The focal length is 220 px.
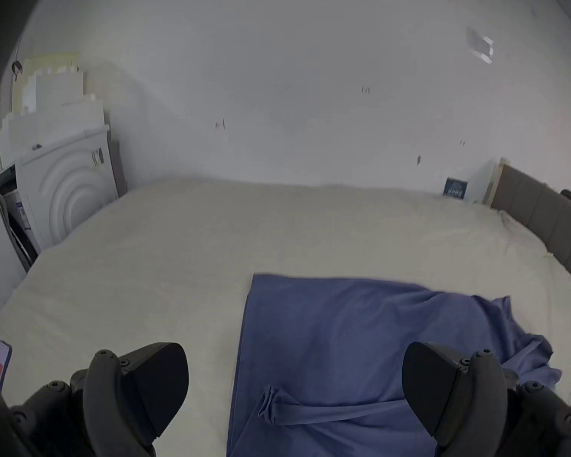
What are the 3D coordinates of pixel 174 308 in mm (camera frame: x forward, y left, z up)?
(333, 198, -138)

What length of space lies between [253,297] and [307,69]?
91.1 centimetres

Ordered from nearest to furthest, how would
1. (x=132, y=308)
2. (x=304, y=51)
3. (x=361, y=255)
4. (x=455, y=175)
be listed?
(x=132, y=308)
(x=361, y=255)
(x=304, y=51)
(x=455, y=175)

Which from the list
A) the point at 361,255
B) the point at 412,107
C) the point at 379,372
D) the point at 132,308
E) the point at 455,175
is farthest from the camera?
the point at 455,175

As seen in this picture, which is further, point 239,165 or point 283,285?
point 239,165

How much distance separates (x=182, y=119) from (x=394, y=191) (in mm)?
1072

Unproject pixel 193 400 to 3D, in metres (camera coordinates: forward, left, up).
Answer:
(0.206, 0.124, -0.222)

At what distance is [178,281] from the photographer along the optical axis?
391 mm

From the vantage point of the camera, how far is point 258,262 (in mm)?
456

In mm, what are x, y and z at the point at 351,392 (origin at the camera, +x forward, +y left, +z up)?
(221, -86, -216)

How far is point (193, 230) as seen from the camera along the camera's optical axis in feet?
1.823

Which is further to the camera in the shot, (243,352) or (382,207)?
(382,207)

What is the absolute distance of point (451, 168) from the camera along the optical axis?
928 mm

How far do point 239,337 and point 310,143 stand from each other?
85.7 cm

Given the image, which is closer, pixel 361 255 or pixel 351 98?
pixel 361 255

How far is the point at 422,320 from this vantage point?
301mm

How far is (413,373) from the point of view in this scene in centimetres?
6.9

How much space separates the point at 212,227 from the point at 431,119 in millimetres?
1089

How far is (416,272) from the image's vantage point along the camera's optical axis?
0.438 m

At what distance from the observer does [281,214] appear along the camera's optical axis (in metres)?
0.674

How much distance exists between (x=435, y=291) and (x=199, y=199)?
2.563ft

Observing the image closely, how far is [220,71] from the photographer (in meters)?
0.770

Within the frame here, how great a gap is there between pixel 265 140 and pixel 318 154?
0.824 feet
